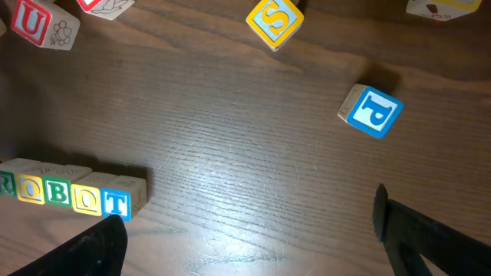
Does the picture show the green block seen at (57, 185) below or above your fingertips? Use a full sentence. The green block seen at (57, 185) appears above the fingertips in the picture.
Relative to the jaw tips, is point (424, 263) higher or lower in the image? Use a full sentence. In the image, point (424, 263) appears lower than the jaw tips.
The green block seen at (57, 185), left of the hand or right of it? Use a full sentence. In the photo, the green block seen at (57, 185) is found to the left of the gripper.
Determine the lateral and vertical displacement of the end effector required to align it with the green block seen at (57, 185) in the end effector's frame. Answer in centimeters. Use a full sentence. In the gripper's own frame, pointing the fingers straight at the green block seen at (57, 185) calls for a shift of 17.6 cm to the left and 6.7 cm down.
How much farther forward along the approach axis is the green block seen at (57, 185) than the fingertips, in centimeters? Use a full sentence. The gripper's remaining advance to be level with the green block seen at (57, 185) is 11.9 cm.
